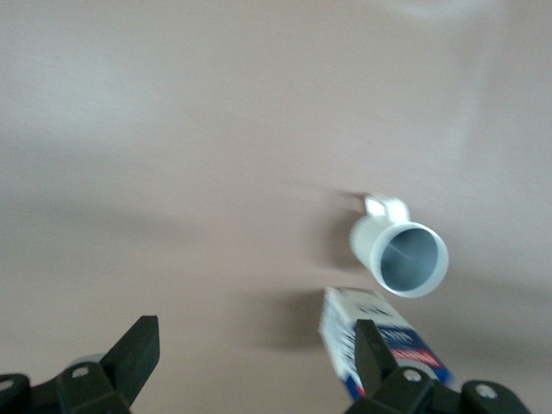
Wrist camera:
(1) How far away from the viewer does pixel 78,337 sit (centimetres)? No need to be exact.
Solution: Approximately 46cm
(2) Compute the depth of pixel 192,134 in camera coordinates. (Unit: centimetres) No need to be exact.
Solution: Approximately 43cm
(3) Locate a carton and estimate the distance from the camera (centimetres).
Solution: 400,337, 35cm
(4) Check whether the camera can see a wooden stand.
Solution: No
